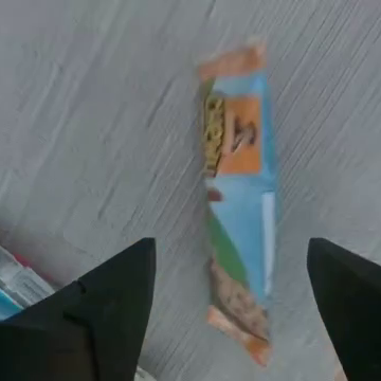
Q1. how far forward along the gripper's axis is the blue bar at pixel (3, 277) relative to the finger tips
In cm, please. A rough figure will do. Say it as you would aloud.
A1. Six centimetres.

Q2. Would moving the gripper 2.6 centimetres in its pointing direction leave it still before the multicolour bar at pixel (237, 238)?
A2. Yes.

Q3. how do i move the hand so it points straight at the blue bar at pixel (3, 277), left/right and up/down
In cm, please. A rough figure will do. Say it as you would aloud.
A3. Twelve centimetres to the left, five centimetres down.

